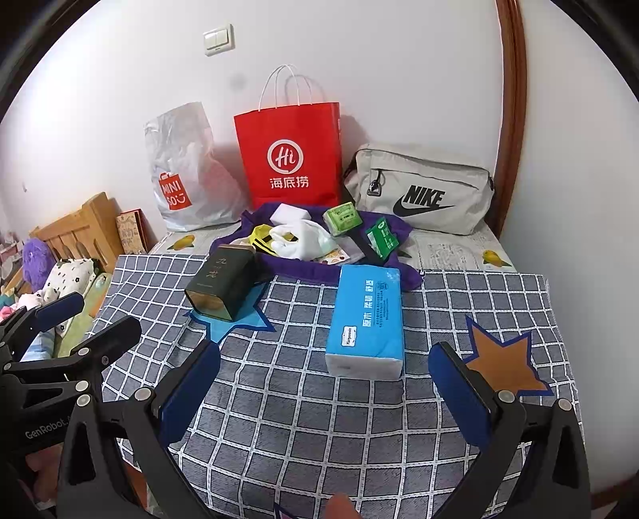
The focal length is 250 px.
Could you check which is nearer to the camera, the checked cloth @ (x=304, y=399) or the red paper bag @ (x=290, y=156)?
The checked cloth sits closer.
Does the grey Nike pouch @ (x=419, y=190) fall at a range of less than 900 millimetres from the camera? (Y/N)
Y
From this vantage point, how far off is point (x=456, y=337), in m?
Around 0.316 metres.
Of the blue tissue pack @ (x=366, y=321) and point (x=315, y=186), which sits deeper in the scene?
The more distant is point (x=315, y=186).
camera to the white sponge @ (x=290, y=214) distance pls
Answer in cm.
Somewhere near 52.6 centimetres.
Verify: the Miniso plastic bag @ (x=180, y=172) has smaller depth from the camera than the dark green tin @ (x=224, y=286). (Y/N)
N
